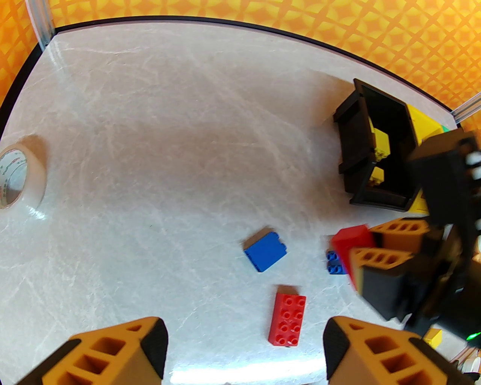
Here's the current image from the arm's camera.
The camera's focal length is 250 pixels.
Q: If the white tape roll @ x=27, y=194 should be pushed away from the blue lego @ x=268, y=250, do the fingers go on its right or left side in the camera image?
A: right
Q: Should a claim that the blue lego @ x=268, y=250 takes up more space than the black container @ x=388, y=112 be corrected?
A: yes
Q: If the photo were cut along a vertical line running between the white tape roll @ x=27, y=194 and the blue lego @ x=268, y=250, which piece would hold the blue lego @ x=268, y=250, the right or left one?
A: right
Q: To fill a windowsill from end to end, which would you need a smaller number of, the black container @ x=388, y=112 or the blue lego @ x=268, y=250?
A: the black container
